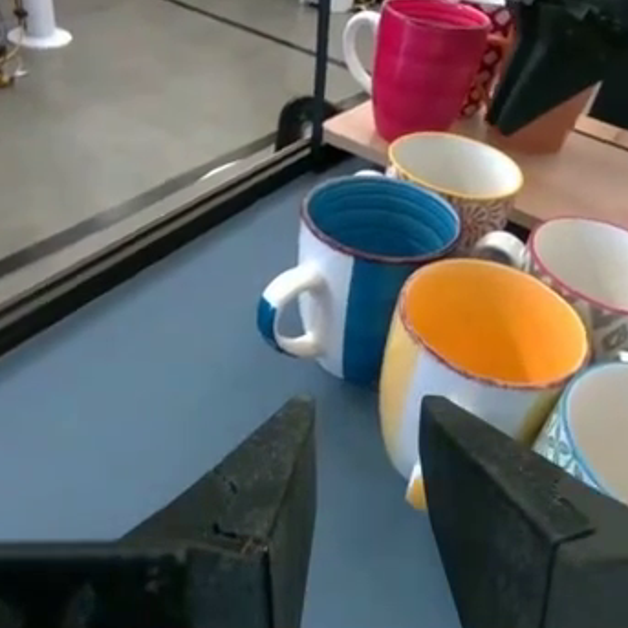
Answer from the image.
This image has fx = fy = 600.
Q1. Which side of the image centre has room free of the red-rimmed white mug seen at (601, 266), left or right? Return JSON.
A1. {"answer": "left"}

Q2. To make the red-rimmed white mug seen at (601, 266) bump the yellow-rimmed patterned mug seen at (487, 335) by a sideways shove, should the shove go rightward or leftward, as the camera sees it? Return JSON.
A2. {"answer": "leftward"}

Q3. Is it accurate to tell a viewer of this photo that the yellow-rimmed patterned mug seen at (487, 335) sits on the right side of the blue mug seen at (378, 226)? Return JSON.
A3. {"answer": "yes"}

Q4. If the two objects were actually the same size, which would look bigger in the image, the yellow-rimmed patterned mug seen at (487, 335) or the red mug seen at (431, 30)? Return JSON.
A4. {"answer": "the yellow-rimmed patterned mug"}

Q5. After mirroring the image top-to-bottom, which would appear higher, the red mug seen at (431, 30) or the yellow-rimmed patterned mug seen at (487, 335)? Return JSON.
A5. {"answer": "the yellow-rimmed patterned mug"}

